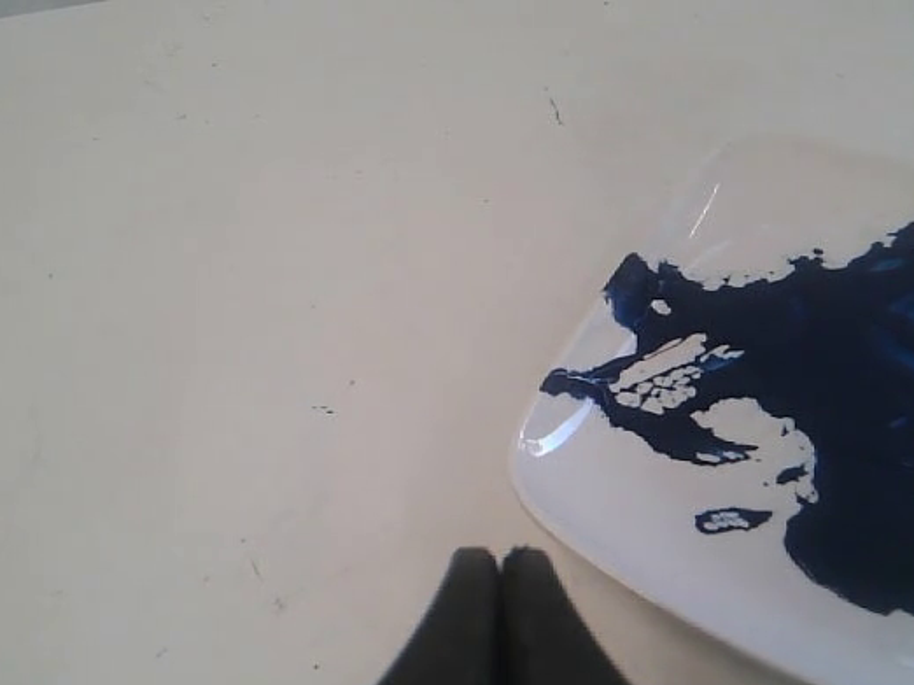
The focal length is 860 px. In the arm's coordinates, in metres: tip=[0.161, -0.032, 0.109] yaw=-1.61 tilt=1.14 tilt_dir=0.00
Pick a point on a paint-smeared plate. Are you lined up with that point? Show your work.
Paint-smeared plate: at (790, 430)
Going straight down, the gripper lands: below the picture
Error right in the picture ~ 0.090 m
Error up in the picture ~ 0.132 m
Picture right, in the arm's axes = (cos(yaw), sin(yaw)) = (cos(-1.61), sin(-1.61)) = (-0.039, -0.999)
Picture up, in the arm's axes = (-sin(yaw), cos(yaw)) = (0.999, -0.039)
Move = error right * picture right + error up * picture up = 0.090 * (-0.039, -0.999) + 0.132 * (0.999, -0.039) = (0.128, -0.095) m
Goal = tip + move = (0.161, -0.032) + (0.128, -0.095) = (0.289, -0.127) m
Distance to move = sqrt(0.128**2 + (-0.095)**2) = 0.159 m
Lined up (within 0.02 m)? 0.159 >= 0.02, so no
